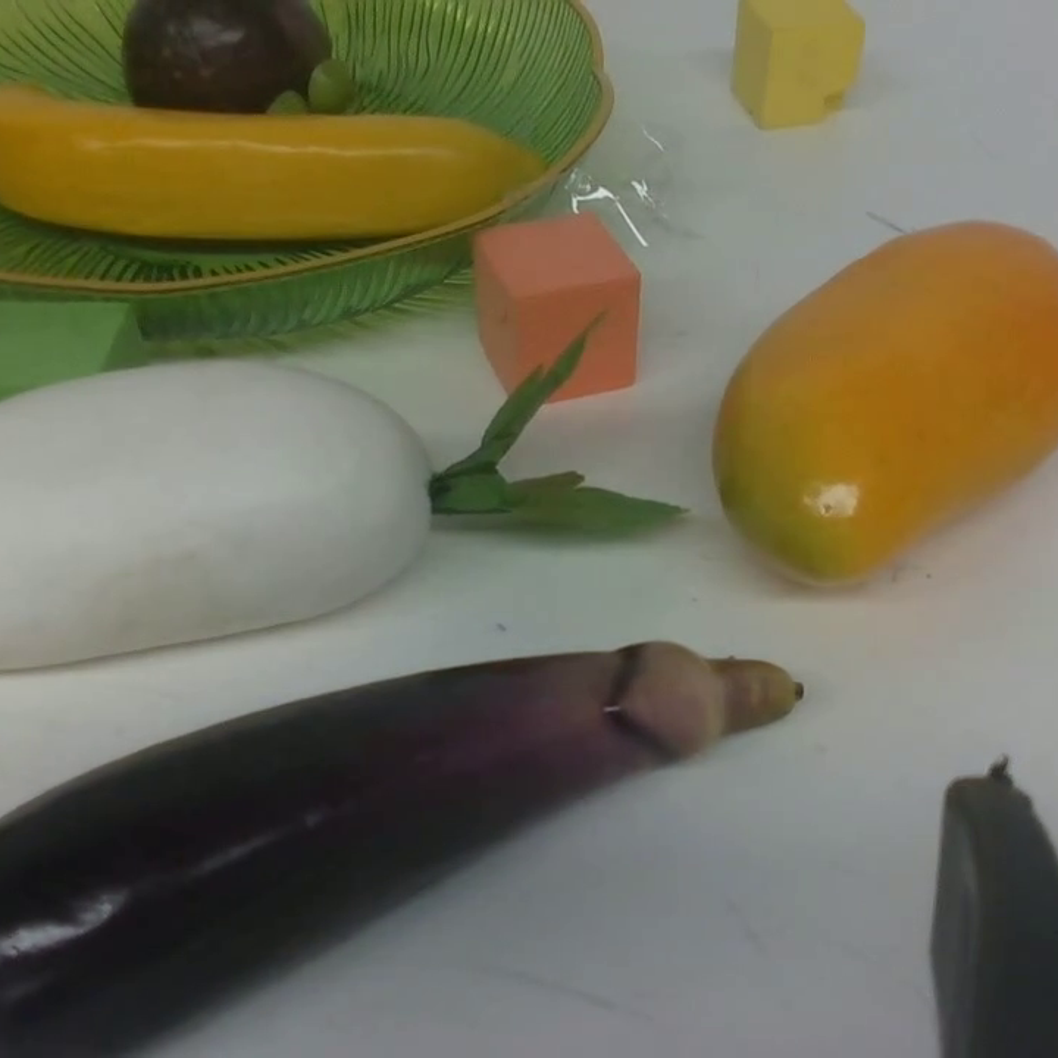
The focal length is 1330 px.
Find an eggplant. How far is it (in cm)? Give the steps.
Position in the image: (304, 825)
Edges: (209, 727), (328, 947)
Span in pixels = sqrt((328 - 209)^2 + (947 - 727)^2) = 250 px
True span: about 4.1 cm
Distance from the camera = focal length * true span / span in pixels = 1330 * 4.1 / 250 = 21.8 cm
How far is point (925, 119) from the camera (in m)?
0.479
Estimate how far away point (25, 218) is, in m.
0.410
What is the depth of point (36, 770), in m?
0.265
